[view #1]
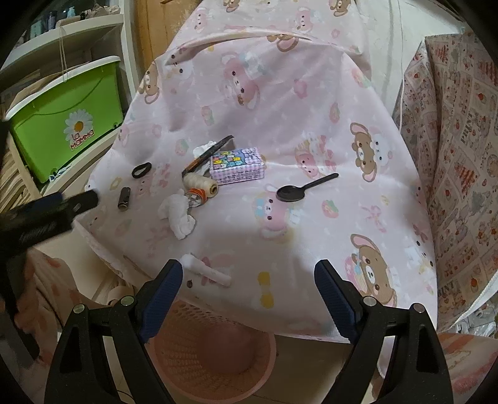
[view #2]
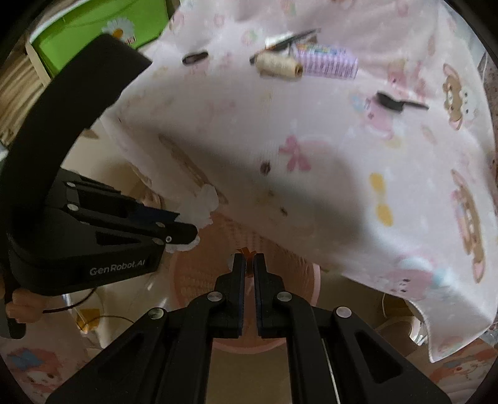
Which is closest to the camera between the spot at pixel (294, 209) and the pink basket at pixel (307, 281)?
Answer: The spot at pixel (294, 209)
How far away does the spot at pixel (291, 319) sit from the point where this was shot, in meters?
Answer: 0.062 meters
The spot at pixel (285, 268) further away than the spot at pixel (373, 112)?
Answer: Yes
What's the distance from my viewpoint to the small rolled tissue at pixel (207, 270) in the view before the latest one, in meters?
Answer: 0.170 meters
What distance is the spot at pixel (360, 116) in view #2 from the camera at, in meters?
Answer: 0.125 meters
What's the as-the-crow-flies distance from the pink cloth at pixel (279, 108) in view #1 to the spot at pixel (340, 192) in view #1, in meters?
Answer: 0.142 meters
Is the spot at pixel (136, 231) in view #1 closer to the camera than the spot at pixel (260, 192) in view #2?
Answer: No
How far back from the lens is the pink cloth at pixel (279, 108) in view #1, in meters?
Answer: 0.235 meters
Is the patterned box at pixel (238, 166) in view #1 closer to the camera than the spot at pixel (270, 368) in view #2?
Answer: Yes
